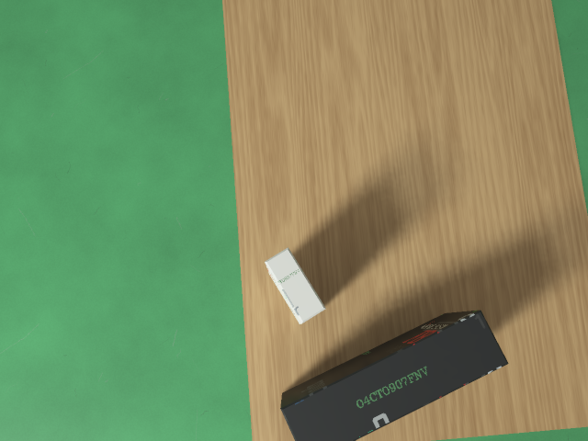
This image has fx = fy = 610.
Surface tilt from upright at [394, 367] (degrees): 90°
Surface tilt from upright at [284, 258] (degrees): 89°
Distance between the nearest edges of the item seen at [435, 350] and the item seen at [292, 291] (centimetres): 3.1 centimeters
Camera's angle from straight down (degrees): 10°
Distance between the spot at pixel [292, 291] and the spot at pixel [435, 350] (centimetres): 7.3 centimeters
